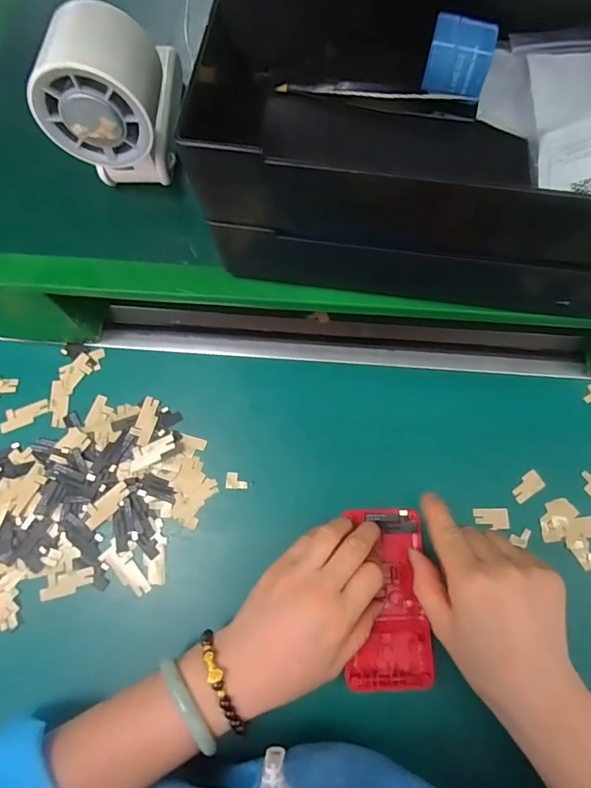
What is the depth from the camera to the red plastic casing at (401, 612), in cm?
34.6
